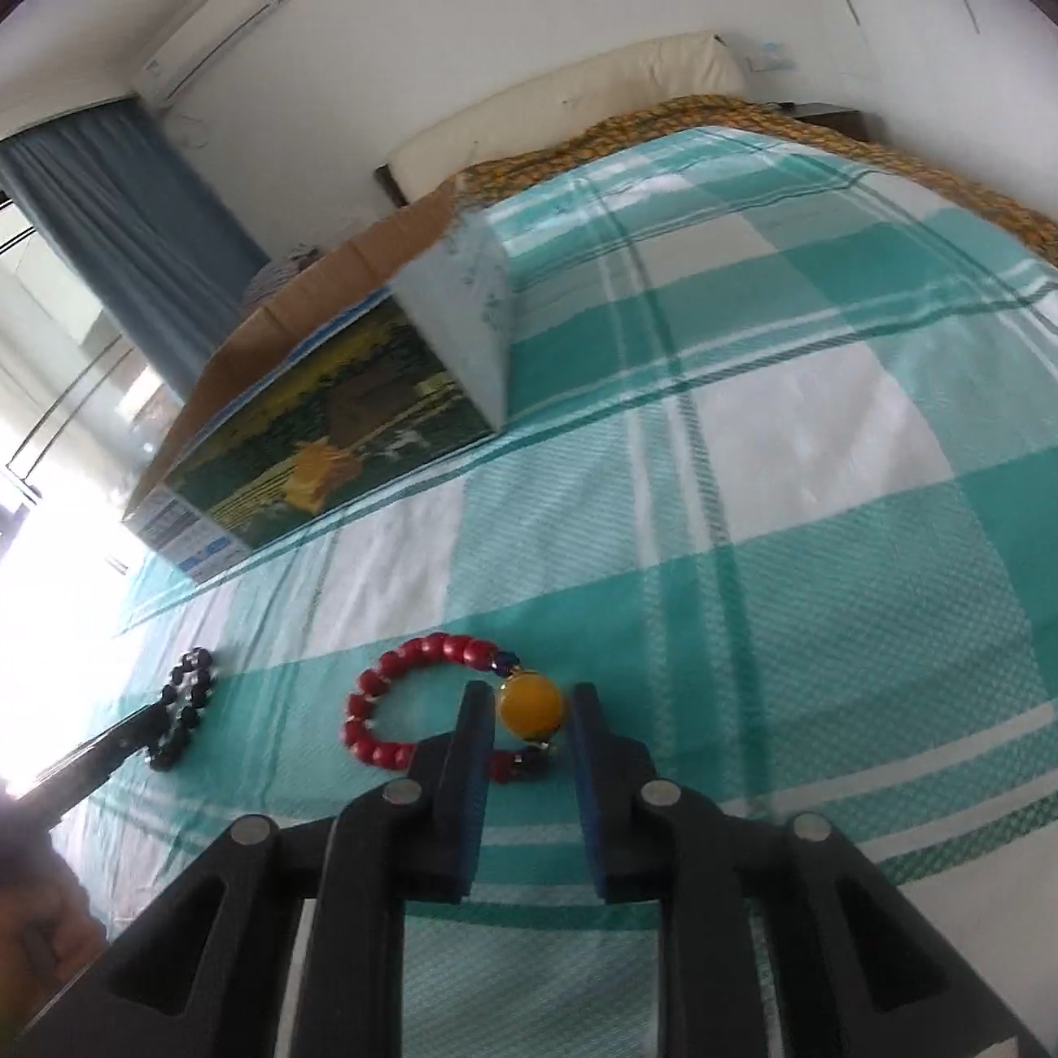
Measured across, the yellow pendant at (531,710) comes to 2 centimetres.
In this photo, of the cream headboard at (463,145) and the yellow pendant at (531,710), the more distant one is the cream headboard.
The estimated depth of the cardboard box at (373,365) from the camera is 19 centimetres.
